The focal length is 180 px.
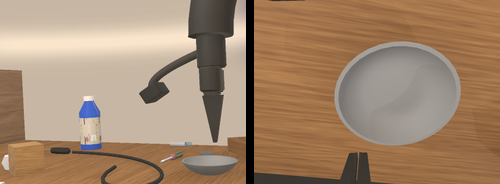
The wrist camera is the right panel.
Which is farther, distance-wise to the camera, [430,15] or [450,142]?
[450,142]

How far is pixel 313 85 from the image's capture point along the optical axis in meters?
0.153

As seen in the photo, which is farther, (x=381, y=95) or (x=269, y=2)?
(x=381, y=95)

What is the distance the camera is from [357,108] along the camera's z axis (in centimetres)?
15.4

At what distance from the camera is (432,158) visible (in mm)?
205

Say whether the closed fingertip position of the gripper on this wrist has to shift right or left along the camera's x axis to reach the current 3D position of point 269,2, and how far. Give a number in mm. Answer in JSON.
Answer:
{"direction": "left", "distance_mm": 59}

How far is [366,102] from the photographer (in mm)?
157

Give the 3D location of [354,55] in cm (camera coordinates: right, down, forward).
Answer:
(-1.8, -2.8, 13.9)

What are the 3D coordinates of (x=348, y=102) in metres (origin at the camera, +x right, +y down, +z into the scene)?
(-0.024, 0.009, 0.146)

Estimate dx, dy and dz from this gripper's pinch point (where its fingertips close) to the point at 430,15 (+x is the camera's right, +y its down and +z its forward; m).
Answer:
(0.049, -0.093, 0.010)

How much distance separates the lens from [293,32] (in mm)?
129

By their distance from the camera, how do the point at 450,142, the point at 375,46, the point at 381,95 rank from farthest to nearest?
1. the point at 450,142
2. the point at 381,95
3. the point at 375,46

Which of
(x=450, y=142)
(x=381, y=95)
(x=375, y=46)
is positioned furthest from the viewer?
(x=450, y=142)

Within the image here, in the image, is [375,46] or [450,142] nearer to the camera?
[375,46]

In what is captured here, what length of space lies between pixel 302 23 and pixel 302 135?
113mm

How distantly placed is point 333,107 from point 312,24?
7.3 centimetres

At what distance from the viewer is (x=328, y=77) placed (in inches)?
5.86

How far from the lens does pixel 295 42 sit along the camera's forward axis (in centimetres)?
13.3

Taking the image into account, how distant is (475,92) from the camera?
0.517 feet

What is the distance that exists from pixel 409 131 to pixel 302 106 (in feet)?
0.326

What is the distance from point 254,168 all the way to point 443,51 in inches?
9.57

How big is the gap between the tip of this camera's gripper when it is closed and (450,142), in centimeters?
12.0

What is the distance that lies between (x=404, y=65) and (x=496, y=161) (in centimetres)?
17.1

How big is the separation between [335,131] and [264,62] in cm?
8.8

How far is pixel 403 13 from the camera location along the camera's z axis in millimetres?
123

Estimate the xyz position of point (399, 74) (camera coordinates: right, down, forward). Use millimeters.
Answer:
(18, -14, 143)
